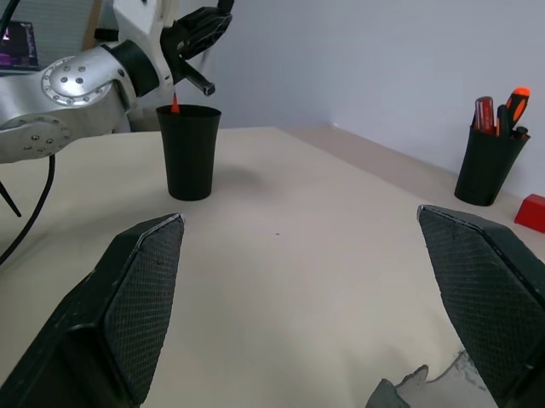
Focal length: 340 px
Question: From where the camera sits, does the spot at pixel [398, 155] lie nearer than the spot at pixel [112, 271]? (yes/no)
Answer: no

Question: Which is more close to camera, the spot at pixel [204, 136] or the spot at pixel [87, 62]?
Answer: the spot at pixel [87, 62]

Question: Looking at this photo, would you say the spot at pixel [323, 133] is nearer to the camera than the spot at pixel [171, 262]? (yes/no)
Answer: no

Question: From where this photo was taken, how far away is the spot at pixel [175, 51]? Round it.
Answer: approximately 0.32 m

